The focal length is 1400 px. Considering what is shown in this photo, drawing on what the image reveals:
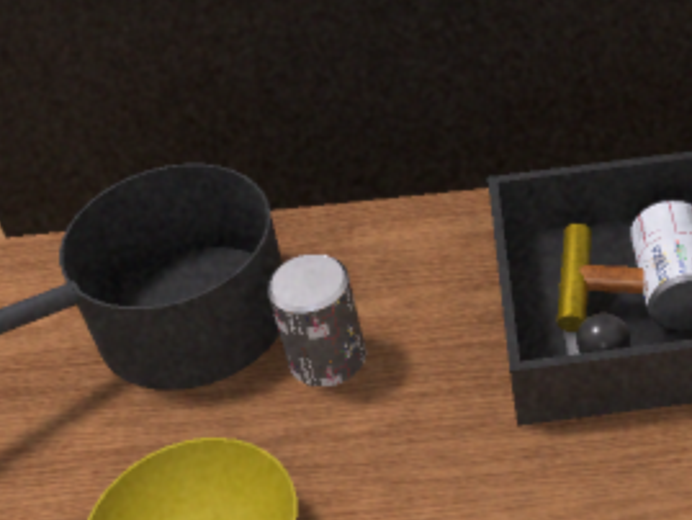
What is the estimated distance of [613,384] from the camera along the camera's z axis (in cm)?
122.5

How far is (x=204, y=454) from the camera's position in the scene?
4.126 feet

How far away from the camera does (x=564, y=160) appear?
6.188ft

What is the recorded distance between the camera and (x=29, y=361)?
4.695 ft

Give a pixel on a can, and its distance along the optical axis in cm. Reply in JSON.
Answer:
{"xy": [677, 266], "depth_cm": 126.2}

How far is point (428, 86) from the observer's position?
1.808 metres

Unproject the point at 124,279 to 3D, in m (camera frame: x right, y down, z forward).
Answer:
(-0.224, 0.019, 1.481)

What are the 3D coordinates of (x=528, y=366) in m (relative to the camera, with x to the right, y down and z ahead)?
(0.159, 0.093, 1.211)

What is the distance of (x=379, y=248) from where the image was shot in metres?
1.461

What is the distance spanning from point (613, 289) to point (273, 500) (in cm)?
36.6

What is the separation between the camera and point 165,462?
125.7 centimetres

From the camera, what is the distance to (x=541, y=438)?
1.247 m
